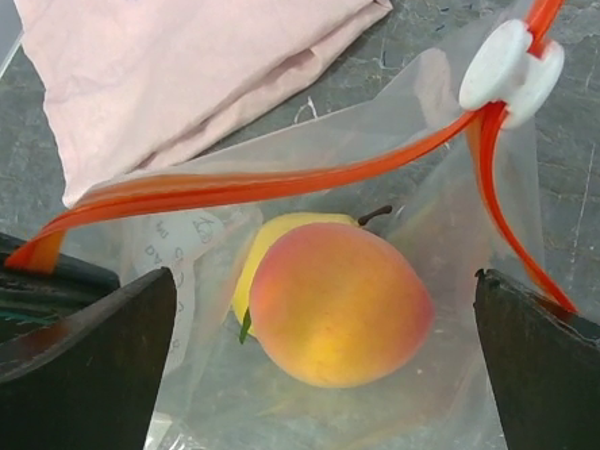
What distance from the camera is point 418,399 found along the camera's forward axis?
0.313 m

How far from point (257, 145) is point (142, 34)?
150mm

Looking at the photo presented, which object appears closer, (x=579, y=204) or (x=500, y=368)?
(x=500, y=368)

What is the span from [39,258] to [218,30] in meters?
0.314

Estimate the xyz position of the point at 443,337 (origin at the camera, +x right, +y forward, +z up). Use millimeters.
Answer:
(86, 313, -67)

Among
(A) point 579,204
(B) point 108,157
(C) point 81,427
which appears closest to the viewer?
(C) point 81,427

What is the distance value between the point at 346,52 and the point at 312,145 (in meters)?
0.073

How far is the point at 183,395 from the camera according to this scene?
38.7cm

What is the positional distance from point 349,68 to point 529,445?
0.311 m

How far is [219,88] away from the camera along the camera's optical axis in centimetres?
39.3

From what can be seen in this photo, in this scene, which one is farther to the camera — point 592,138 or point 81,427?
point 592,138

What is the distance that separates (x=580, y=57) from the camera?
30.6 centimetres

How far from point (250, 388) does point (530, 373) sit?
28.0cm

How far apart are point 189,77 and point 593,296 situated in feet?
1.034

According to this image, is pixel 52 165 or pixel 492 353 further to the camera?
pixel 52 165

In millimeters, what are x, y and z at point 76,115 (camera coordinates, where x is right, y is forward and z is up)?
(-199, 478, 98)

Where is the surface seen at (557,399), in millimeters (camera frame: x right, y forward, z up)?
(48, 95, -32)

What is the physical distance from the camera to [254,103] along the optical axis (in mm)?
394

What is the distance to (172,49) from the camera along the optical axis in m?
0.419

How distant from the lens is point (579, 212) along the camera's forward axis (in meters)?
0.292

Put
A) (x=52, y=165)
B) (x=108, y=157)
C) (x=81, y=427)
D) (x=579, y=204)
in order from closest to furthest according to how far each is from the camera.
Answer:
(x=81, y=427)
(x=579, y=204)
(x=108, y=157)
(x=52, y=165)

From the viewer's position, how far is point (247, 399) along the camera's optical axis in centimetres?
36.3

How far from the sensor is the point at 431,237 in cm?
32.7
